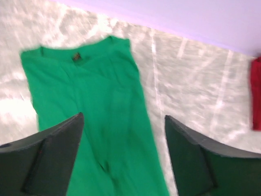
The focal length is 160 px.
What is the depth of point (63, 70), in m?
0.296
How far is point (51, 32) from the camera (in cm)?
29.8
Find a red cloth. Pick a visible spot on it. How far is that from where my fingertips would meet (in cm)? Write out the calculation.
Where the fingertips would meet: pixel (123, 117), depth ≈ 14.9 cm
Red cloth: pixel (257, 94), depth ≈ 43.4 cm
Ahead = object depth − fingertip depth = 43.4 − 14.9 = 28.5 cm
Right of the fingertips ≈ 35.6 cm
Down from the fingertips ≈ -3.1 cm
Distance = √(ahead² + right² + down²) = √(28.5² + 35.6² + (-3.1)²) = 45.7 cm
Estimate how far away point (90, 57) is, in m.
0.315
